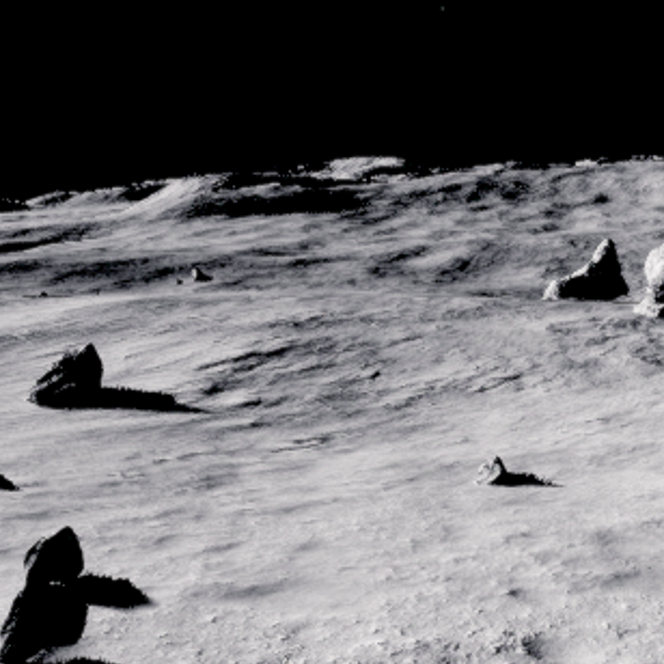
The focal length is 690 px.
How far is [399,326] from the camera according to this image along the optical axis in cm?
4170

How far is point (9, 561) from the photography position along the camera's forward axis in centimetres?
958

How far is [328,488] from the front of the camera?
14438mm

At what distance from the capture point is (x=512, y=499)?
12684mm

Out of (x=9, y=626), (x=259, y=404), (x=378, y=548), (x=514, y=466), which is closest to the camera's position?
(x=9, y=626)

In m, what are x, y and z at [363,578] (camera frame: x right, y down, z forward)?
(0.36, 2.77, 8.59)

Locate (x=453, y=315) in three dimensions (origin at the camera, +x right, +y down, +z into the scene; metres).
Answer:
(7.94, -1.28, 45.43)

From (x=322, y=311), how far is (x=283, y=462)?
3303 cm

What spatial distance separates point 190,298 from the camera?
209 ft

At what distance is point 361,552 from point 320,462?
7573mm

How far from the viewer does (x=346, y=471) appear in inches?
636

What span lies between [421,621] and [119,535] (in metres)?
5.43

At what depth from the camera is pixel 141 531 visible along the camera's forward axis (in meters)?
11.1

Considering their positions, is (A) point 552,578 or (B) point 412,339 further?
(B) point 412,339

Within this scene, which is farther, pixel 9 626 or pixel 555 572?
pixel 555 572

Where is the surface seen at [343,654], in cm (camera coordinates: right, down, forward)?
(10, 271, 651)

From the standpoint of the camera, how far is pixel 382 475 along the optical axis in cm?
1563

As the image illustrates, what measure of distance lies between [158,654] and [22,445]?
15.3 m

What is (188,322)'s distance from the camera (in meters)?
48.0

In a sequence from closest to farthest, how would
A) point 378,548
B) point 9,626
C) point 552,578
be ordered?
point 9,626 < point 552,578 < point 378,548

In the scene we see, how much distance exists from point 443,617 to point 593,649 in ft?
4.74

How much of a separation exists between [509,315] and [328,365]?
56.1 ft
